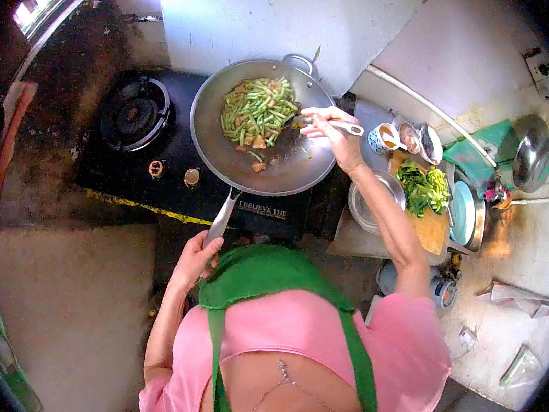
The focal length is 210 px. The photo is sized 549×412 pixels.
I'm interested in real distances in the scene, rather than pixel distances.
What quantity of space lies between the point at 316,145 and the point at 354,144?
216 millimetres

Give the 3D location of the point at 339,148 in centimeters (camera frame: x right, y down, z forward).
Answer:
(10.5, -9.2, 31.9)

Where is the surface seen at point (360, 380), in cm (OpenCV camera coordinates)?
(8.2, 16.1, 13.4)

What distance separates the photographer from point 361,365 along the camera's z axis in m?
0.148

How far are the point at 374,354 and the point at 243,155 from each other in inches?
18.99

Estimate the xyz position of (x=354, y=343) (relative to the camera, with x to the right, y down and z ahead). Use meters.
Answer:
(0.085, 0.143, 0.175)

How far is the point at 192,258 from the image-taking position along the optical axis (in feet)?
1.123

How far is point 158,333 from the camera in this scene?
0.930ft

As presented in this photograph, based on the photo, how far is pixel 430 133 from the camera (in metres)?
0.608

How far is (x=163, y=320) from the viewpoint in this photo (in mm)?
294

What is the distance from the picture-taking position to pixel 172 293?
31.1 centimetres

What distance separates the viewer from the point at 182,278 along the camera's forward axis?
32.4 centimetres

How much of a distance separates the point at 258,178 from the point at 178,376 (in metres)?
0.424

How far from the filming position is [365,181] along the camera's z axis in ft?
1.080

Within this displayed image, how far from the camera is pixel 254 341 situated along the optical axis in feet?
0.612

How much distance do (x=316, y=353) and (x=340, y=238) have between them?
0.418 metres

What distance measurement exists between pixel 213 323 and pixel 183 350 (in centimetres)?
5.6

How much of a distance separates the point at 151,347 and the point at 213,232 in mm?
260
